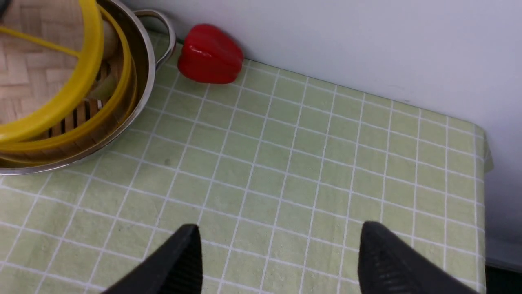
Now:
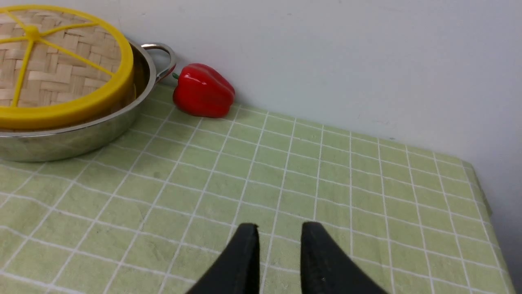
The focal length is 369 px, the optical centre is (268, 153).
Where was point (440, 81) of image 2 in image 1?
[469, 60]
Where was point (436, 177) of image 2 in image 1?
[442, 149]
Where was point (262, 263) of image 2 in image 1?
[264, 256]
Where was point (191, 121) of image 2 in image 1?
[198, 89]
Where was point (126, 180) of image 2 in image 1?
[139, 171]
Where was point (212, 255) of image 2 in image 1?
[220, 250]
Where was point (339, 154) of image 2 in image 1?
[348, 125]
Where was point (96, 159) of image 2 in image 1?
[108, 147]
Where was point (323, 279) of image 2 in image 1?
on the gripper
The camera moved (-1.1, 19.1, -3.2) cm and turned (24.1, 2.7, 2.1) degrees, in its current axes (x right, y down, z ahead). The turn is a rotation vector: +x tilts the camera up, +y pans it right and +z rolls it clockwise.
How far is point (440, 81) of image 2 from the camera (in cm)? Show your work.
Match in image 1: (469, 60)
Lens distortion: small
Corrected for the turn = (469, 60) rotated by (-24.1, -2.7, -2.1) degrees = (443, 211)
Parallax in y = 211 - 81 = 130 px
Pixels from centre = 211 - 153 = 58 px
Depth = (focal length * move down - pixels from centre * move ahead) / parallax = (369 * 19.1 - 58 * (-3.2)) / 130 = (7047.9 - (-185.6)) / 130 = 7233.5 / 130 = 55.6 cm
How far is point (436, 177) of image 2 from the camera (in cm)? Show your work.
Match in image 1: (442, 149)
Lens distortion: small
Corrected for the turn = (442, 149) rotated by (-24.1, -2.7, -2.1) degrees = (437, 305)
Parallax in y = 305 - 177 = 128 px
Pixels from centre = 305 - 153 = 152 px
Depth = (focal length * move down - pixels from centre * move ahead) / parallax = (369 * 19.1 - 152 * (-3.2)) / 128 = (7047.9 - (-486.4)) / 128 = 7534.3 / 128 = 58.9 cm
